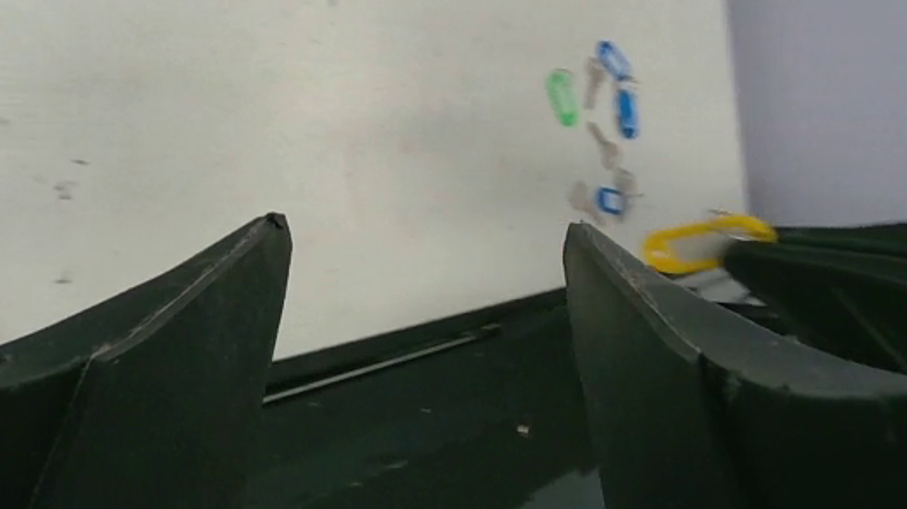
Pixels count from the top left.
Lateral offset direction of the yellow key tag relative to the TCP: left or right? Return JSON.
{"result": "right"}
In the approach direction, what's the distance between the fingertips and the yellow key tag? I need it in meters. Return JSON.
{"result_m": 0.058}
